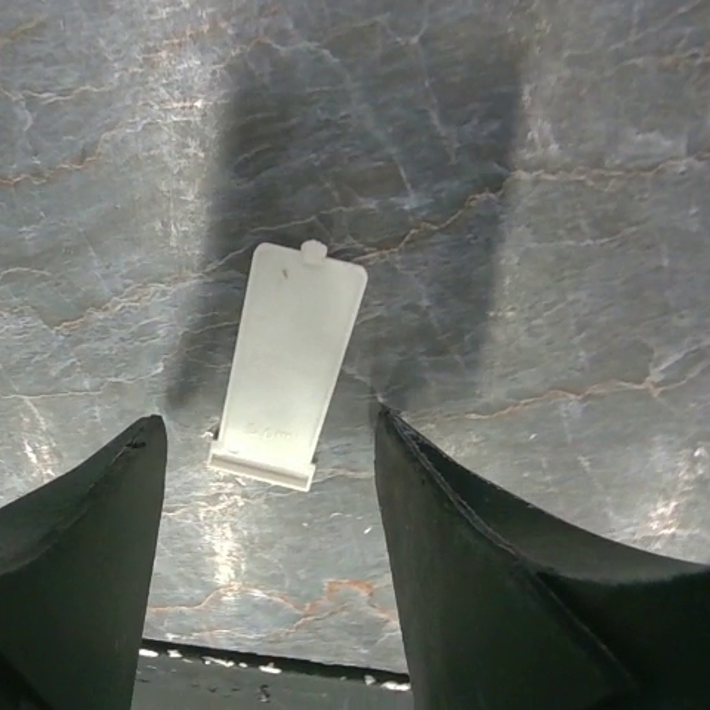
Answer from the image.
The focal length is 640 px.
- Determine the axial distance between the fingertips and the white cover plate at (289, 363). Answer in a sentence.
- Depth-wise, along the approach, the white cover plate at (289, 363) lies in front of the fingers by 1.0 centimeters.
